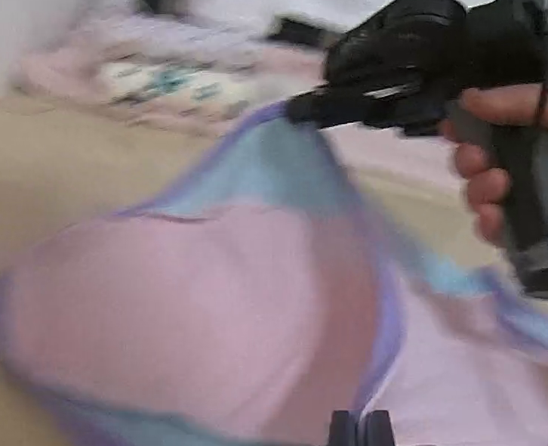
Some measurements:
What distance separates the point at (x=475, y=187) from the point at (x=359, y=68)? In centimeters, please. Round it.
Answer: 9 cm
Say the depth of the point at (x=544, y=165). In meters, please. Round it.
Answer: 0.21 m
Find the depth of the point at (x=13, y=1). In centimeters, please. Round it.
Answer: 51 cm
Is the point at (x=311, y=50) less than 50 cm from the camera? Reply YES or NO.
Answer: NO
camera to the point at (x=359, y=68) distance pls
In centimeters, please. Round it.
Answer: 28 cm
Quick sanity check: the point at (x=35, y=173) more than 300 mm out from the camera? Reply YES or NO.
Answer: YES
